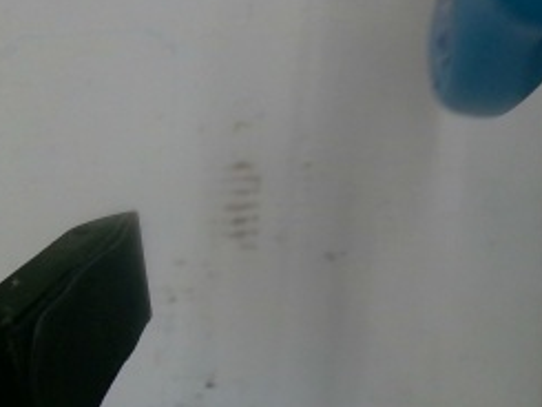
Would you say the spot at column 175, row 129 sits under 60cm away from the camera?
yes
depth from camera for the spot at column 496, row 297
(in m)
0.345m
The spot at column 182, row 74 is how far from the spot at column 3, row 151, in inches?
7.2in
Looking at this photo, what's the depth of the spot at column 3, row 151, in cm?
45.6cm
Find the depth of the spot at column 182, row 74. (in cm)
41.8cm
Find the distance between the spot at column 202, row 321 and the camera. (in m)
0.399m
